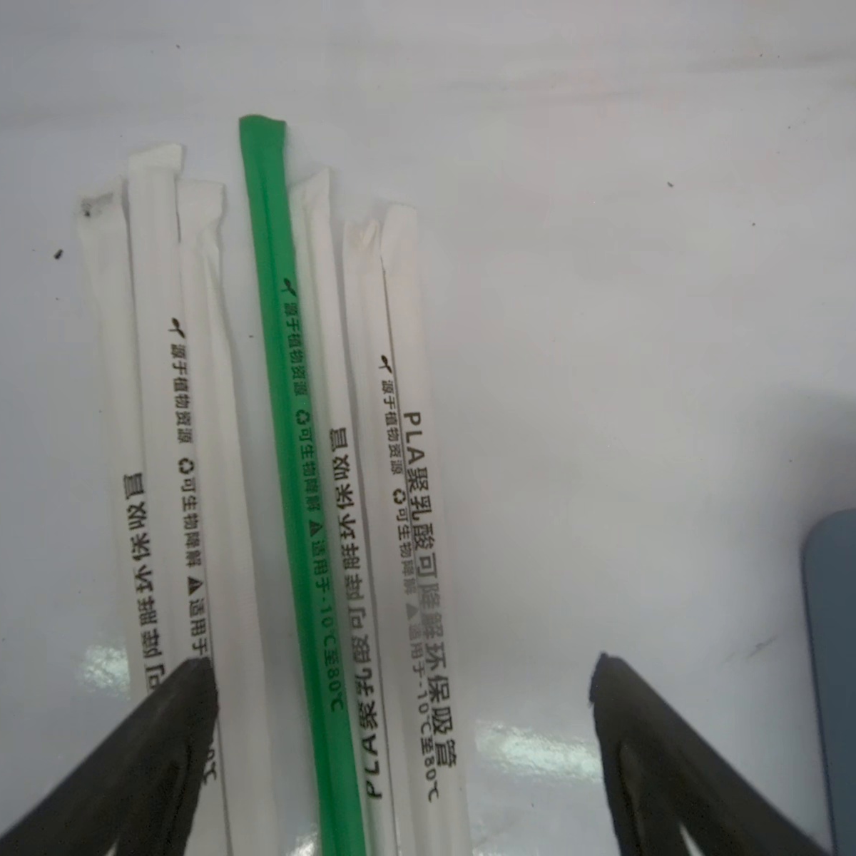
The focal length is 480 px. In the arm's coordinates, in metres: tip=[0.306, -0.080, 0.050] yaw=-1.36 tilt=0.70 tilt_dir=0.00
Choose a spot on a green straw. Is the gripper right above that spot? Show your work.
Green straw: at (262, 132)
Going straight down, the gripper lands at: (384, 647)
Error right in the picture ≈ -0.040 m
Error up in the picture ≈ 0.147 m
Picture right, in the arm's axes = (cos(yaw), sin(yaw)) = (cos(-1.36), sin(-1.36)) = (0.209, -0.978)
Picture up, in the arm's axes = (-sin(yaw), cos(yaw)) = (0.978, 0.209)
Move = error right × picture right + error up × picture up = -0.040 × (0.209, -0.978) + 0.147 × (0.978, 0.209) = (0.135, 0.070) m
New position = tip + move = (0.306, -0.080) + (0.135, 0.070) = (0.441, -0.010) m
Distance to move = √(0.135² + 0.070²) = 0.152 m
Lined up (within 0.02 m)? 0.152 ≥ 0.02, so no
